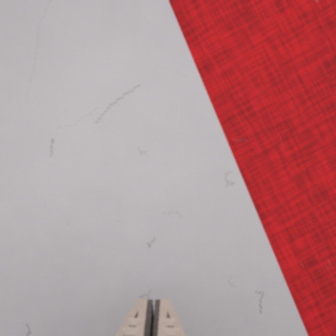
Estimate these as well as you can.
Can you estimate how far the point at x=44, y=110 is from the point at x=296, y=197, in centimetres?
About 10.4 cm.
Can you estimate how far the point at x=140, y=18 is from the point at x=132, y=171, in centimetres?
About 5.8 cm.
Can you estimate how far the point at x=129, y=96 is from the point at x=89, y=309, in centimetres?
About 8.5 cm.
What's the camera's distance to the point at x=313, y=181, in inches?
About 5.8 in.
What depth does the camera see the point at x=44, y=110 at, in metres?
About 0.144 m.
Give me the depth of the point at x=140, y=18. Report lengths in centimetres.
About 14.1 cm.
